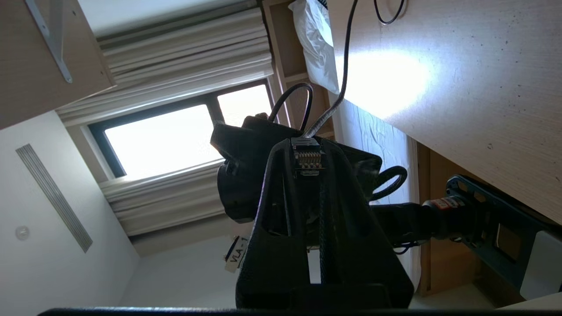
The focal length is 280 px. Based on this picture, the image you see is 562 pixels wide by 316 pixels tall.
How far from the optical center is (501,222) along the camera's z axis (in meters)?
0.546

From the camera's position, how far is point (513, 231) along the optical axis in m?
0.523

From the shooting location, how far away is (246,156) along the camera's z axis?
0.207m

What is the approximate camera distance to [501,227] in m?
0.550

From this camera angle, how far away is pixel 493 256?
1.939ft
